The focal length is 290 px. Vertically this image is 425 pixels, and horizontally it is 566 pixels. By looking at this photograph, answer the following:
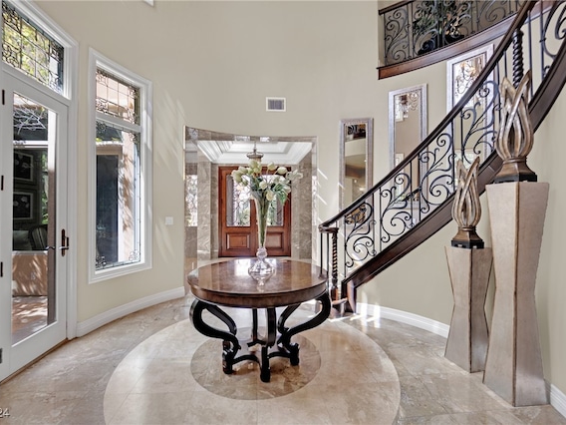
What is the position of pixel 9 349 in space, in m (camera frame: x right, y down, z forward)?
(-2.08, 1.04, 2.10)

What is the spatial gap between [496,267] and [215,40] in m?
4.42

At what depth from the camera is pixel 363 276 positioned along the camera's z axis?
3.42m

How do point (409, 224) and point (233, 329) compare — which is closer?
point (233, 329)

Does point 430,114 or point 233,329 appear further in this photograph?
point 430,114

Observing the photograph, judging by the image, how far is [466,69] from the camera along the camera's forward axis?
12.6ft

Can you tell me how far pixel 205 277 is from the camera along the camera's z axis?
7.15 feet

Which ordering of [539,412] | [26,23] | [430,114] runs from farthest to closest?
[430,114] > [26,23] > [539,412]

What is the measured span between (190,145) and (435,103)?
476 cm

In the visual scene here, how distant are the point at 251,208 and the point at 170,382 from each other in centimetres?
551

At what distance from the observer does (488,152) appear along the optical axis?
12.0ft

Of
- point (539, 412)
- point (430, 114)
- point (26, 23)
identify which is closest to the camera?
point (539, 412)

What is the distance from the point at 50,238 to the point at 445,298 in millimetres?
3775

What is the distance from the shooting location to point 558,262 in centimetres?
189

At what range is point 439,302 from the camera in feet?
9.56

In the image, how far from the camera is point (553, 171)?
6.40 feet

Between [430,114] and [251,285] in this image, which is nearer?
[251,285]

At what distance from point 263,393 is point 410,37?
5.24m

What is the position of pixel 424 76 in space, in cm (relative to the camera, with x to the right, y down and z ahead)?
(199, -192, 413)

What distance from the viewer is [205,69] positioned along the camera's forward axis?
4.17 metres

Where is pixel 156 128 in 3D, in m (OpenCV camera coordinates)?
(-1.70, -1.13, 3.79)

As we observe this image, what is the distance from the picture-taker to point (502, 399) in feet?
6.35

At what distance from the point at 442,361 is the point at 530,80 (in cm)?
214
